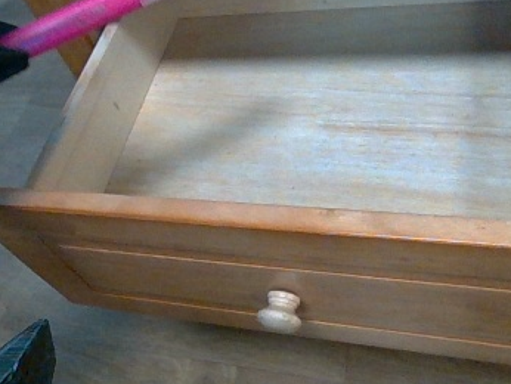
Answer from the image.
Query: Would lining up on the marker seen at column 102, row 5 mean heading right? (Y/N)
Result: N.
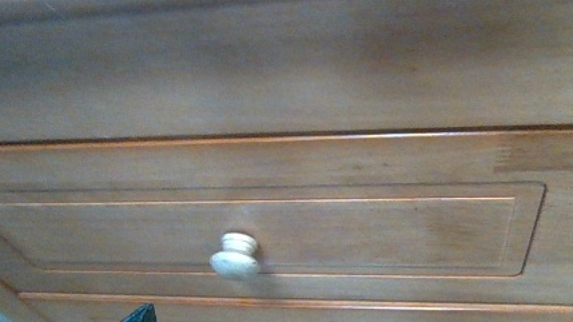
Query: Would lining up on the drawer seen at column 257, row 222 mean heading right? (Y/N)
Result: N.
